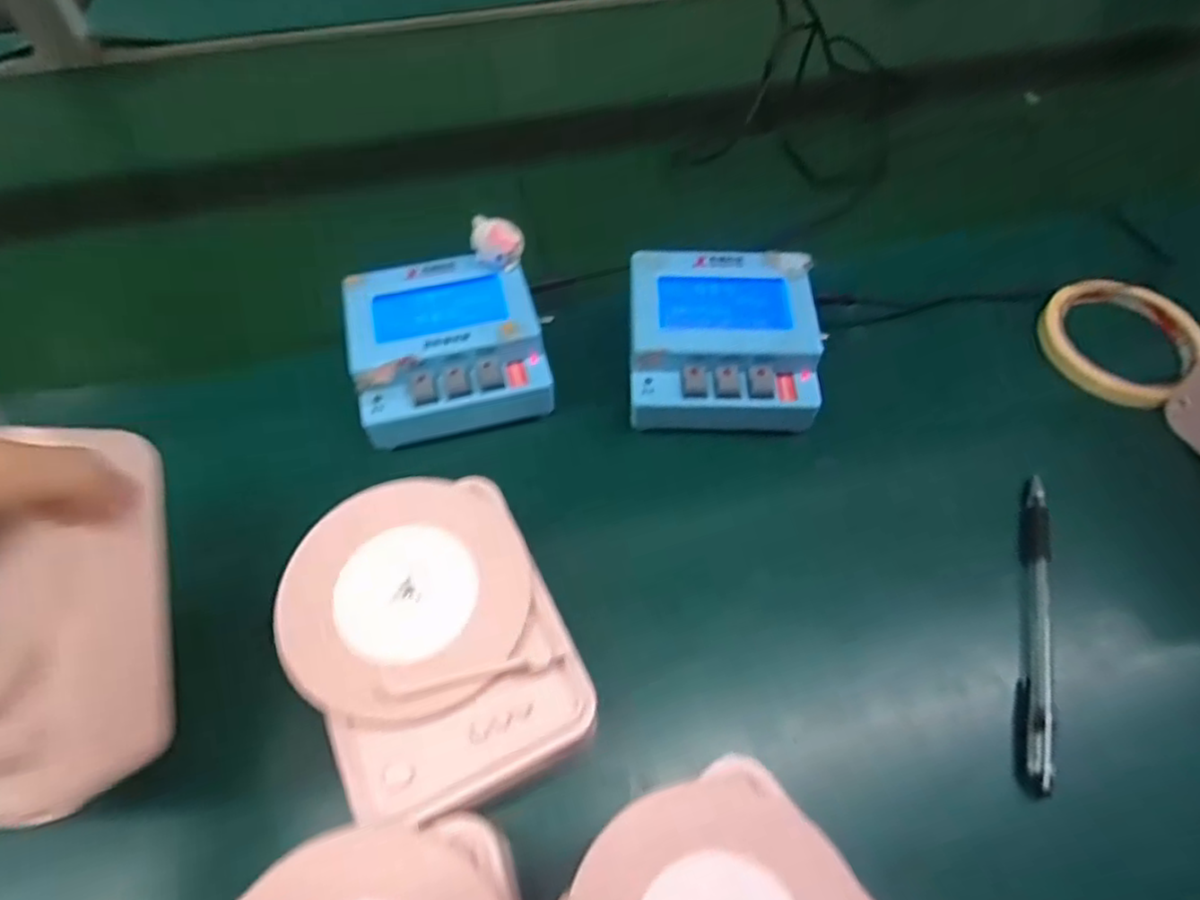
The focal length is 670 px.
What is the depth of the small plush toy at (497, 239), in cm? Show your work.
Edges: (499, 217), (499, 268)
Real span ≈ 2.9 cm
Apparent span = 268 − 217 = 51 px
Distance from the camera = focal length × real span / apparent span = 670 × 2.9 / 51 = 38.1 cm
